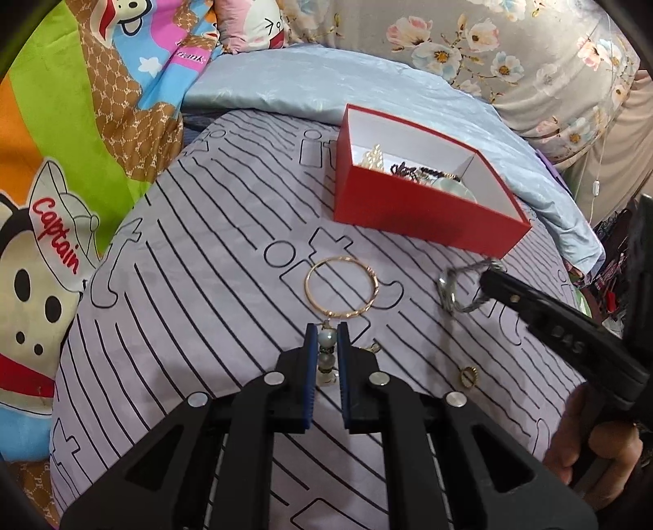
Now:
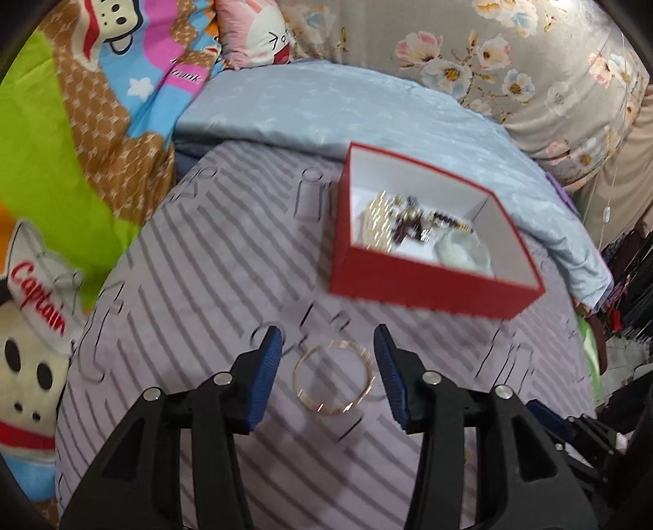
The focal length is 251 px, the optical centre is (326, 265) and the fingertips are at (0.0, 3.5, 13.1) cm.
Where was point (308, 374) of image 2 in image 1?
[318, 282]
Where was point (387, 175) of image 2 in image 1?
[381, 133]
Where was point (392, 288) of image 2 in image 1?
[390, 213]
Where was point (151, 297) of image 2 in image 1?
[169, 227]
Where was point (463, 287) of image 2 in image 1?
[454, 213]
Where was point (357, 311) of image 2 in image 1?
[359, 234]
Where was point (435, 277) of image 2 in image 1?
[430, 199]
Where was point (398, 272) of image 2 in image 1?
[396, 193]
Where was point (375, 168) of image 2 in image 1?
[370, 126]
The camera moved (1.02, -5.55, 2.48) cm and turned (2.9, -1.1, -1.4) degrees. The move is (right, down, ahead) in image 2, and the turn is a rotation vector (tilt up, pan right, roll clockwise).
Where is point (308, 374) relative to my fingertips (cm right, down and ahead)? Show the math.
Same point in image 1: (318, 282)
Lens distortion: too large to triangulate
Depth by eye: about 17.0 cm
Right of the camera: about -1.3 cm
Down from the camera: about 7.9 cm
From the fingertips = (right, down, depth) - fingertips = (-1.3, 7.9, 17.0) - (0.0, 3.5, 13.1) = (-1.3, 4.4, 3.9) cm
Between the fingers? no
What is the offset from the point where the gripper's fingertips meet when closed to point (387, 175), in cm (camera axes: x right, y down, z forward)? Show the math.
Same point in image 1: (381, 133)
Lens distortion: too large to triangulate
Depth by eye: about 30.8 cm
Right of the camera: about 8.1 cm
Down from the camera: about -11.7 cm
From the fingertips = (right, down, depth) - fingertips = (8.1, -11.7, 30.8) - (0.0, 3.5, 13.1) = (8.1, -15.2, 17.7) cm
Between the fingers? no
